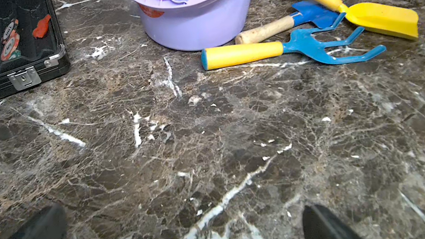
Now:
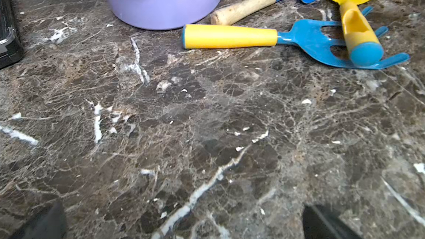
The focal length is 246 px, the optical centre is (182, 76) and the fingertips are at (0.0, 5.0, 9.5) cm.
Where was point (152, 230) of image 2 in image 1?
[189, 224]
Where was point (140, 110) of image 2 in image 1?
[174, 120]
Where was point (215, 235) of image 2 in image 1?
[246, 232]
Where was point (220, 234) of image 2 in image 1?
[251, 231]
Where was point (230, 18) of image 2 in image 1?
[253, 40]
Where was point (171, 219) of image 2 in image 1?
[206, 216]
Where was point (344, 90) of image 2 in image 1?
[361, 110]
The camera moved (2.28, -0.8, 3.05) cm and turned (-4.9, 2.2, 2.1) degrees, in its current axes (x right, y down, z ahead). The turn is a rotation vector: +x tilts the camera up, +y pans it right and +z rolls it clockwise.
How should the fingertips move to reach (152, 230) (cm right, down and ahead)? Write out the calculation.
Same point in image 1: (189, 224)
Lens distortion: small
With the camera's turn undone = (189, 224) rotated by (4.9, -2.2, -2.1) degrees = (184, 196)
Disparity in y = 196 - 230 = -34 px
Pixels from centre = 196 - 76 = 120 px
Depth = (focal length * move down - pixels from centre * move ahead) / disparity = (246 * (-0.8) - 120 * 3.05) / (-34) = (-196.8 - 366) / (-34) = -562.8 / (-34) = 16.6 cm
Right of the camera ≈ -2.0 cm
Down from the camera ≈ 9.7 cm
From the fingertips = (right, down, depth) - fingertips = (-2.0, 9.7, 16.6) - (0.0, 5.0, 9.5) = (-2.0, 4.7, 7.1) cm
Between the fingers? no
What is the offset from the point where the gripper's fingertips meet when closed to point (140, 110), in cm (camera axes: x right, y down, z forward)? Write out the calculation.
Same point in image 1: (174, 120)
Lens distortion: small
With the camera's turn undone = (174, 120) rotated by (4.9, -2.2, -2.1) degrees = (166, 99)
Disparity in x = 166 - 140 = 26 px
Pixels from centre = 166 - 182 = -16 px
Depth = (focal length * move right - pixels from centre * move ahead) / disparity = (246 * 2.28 - (-16) * 3.05) / 26 = (560.88 - (-48.8)) / 26 = 609.68 / 26 = 23.4 cm
Right of the camera = (x - centre x) * depth / focal length = (140 - 182) * 23.4 / 246 = -4.0 cm
Down from the camera = (y - centre y) * depth / focal length = (110 - 76) * 23.4 / 246 = 3.2 cm
From the fingertips = (right, down, depth) - fingertips = (-4.0, 3.2, 23.4) - (0.0, 5.0, 9.5) = (-4.0, -1.8, 13.9) cm
Between the fingers? no
